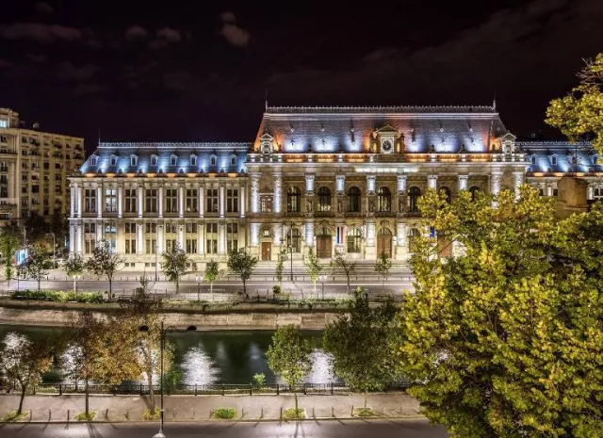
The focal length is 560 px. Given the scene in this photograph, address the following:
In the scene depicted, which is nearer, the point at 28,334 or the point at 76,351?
the point at 76,351

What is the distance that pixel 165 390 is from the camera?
39.3m

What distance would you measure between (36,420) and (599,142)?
33.5 meters

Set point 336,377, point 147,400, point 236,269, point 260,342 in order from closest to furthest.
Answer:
point 147,400, point 336,377, point 260,342, point 236,269

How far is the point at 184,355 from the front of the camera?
51.6 m

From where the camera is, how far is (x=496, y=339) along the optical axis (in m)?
16.6

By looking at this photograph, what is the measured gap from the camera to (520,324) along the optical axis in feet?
53.9

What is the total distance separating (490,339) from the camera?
16.6 m

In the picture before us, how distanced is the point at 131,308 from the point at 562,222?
33978mm

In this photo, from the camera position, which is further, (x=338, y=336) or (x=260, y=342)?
(x=260, y=342)

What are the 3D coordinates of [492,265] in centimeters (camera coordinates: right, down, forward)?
(586, 142, 1708)

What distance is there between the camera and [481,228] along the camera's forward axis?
1992 cm

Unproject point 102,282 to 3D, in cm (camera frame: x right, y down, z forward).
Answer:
(-2813, 891, 7850)

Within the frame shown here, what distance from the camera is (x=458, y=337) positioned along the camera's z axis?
62.6 ft

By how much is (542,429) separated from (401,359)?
5.88 metres

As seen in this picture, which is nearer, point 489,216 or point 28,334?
point 489,216

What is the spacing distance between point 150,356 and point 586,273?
2845 cm

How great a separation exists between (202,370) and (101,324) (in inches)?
477

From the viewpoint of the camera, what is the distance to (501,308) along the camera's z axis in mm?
16781

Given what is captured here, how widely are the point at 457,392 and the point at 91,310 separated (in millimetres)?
51982

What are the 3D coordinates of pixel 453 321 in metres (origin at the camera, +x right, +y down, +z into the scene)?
(5.07, 3.42, 18.55)

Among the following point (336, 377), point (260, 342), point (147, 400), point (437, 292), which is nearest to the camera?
point (437, 292)

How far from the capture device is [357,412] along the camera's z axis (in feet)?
113
